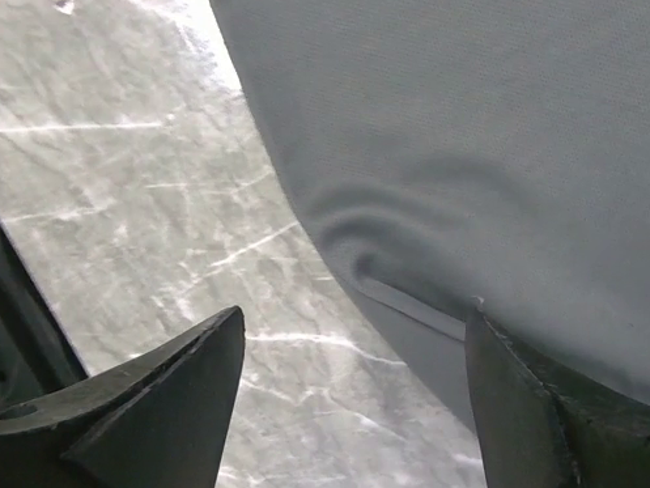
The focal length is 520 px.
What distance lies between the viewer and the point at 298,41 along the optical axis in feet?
0.635

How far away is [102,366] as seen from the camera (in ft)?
0.784

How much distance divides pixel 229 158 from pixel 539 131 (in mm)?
119

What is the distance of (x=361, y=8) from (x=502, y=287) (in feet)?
0.386

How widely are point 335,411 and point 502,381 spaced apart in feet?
0.439

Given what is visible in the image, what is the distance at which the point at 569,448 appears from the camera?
0.066 m

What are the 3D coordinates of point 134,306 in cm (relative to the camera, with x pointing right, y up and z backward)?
(-8.2, -2.7, -22.9)

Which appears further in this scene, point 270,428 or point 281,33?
point 270,428

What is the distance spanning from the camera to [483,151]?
0.622 feet

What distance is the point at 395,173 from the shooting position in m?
0.197

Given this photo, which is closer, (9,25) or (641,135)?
(641,135)

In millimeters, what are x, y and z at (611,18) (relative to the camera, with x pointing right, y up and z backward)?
(100, 79, -172)

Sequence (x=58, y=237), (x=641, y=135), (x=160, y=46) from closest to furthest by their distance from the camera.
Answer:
(x=641, y=135) → (x=160, y=46) → (x=58, y=237)

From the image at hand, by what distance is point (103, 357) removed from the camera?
23.8 cm

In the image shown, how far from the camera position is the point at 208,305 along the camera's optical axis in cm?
22.3

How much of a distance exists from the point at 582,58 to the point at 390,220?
0.297 feet

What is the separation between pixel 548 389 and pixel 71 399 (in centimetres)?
7.9

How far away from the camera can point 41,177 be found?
8.82 inches

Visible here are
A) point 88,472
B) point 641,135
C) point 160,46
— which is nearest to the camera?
point 88,472

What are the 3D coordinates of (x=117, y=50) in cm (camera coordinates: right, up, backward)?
(-8.0, 7.5, -20.7)

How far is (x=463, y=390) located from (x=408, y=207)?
0.080 m

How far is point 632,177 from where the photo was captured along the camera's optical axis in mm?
181

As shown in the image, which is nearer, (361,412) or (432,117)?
(432,117)
